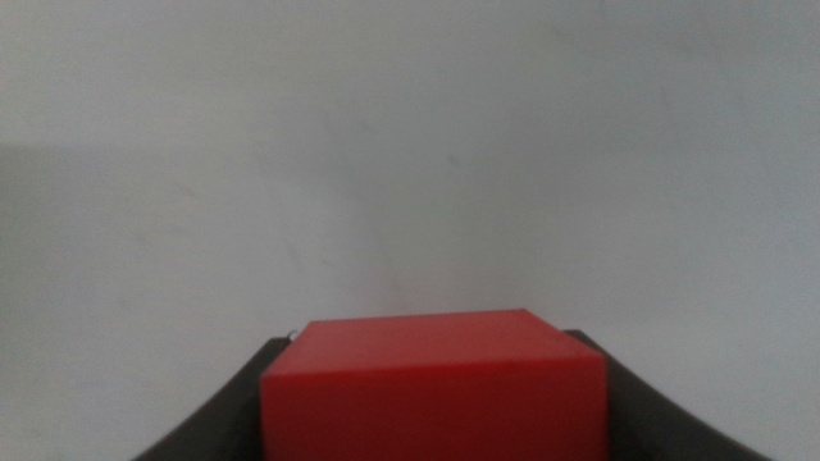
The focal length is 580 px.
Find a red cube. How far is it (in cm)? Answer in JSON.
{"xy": [470, 386], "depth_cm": 10.5}
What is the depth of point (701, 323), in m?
0.19
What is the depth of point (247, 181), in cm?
18.1
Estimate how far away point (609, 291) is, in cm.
18.9
